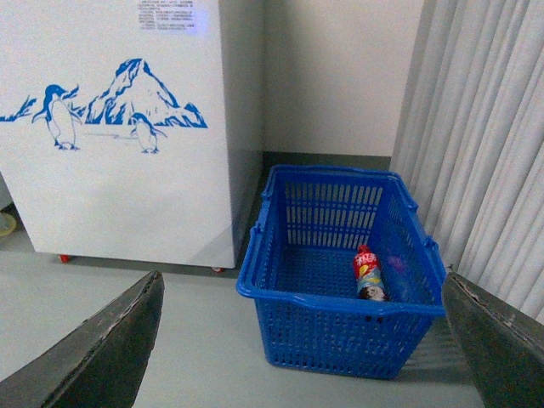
Estimate the distance that separates the drink near x=367, y=274 and the spot at pixel x=504, y=84.
Answer:
About 446 millimeters.
At what distance from the camera does the drink near x=367, y=274 appear?
Answer:
About 769 millimeters.
The spot at pixel x=470, y=106 is how far from the camera?
Answer:
About 687 millimeters.
how far is the spot at pixel x=406, y=373 from the spot at pixel x=481, y=333 in real life
Answer:
About 678 millimeters.
